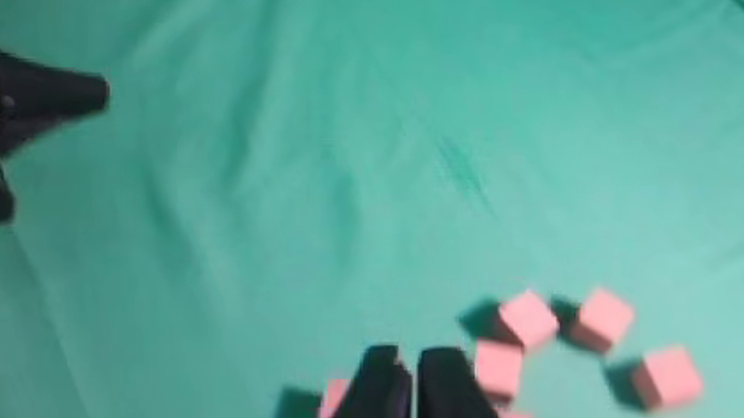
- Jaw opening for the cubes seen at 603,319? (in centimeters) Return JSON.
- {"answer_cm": 3.3}
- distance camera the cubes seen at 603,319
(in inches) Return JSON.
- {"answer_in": 23.2}
